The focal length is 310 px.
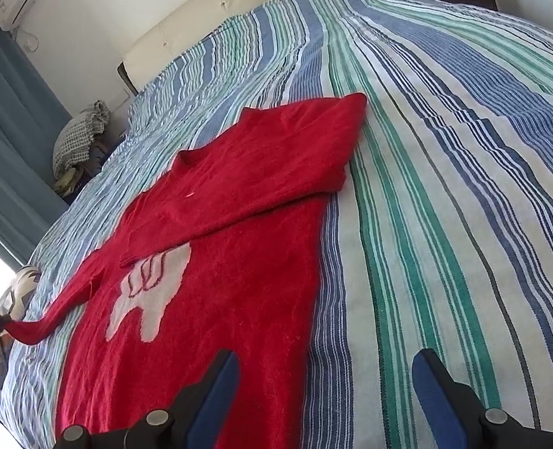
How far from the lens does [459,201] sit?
0.161 metres

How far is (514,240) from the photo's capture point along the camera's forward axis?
0.413 feet

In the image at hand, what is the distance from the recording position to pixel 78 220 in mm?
890

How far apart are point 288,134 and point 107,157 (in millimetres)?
2282

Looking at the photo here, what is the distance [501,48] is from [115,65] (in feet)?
7.694

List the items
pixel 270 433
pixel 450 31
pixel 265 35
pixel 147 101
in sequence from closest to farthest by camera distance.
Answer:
pixel 270 433
pixel 450 31
pixel 265 35
pixel 147 101

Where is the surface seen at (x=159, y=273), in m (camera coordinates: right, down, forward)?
(-0.113, 0.043, 0.283)

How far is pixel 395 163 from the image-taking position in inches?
8.63

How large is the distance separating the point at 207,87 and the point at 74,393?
3.973 ft

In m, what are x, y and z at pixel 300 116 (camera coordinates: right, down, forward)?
(0.024, -0.126, 0.350)

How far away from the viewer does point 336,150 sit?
250 millimetres

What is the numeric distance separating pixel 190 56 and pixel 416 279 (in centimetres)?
175.1

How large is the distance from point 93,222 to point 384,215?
0.719 m

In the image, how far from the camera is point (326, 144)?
264mm

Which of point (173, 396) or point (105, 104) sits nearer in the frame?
point (173, 396)

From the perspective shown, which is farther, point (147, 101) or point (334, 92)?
point (147, 101)

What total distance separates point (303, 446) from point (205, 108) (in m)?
0.904

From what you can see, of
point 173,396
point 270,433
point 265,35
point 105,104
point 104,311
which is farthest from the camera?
point 105,104

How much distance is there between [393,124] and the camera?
25.4 cm

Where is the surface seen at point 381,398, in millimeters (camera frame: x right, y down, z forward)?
(44, 74, 114)

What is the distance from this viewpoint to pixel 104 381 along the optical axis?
0.220m

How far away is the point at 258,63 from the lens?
3.398 ft

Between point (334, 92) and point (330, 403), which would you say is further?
point (334, 92)
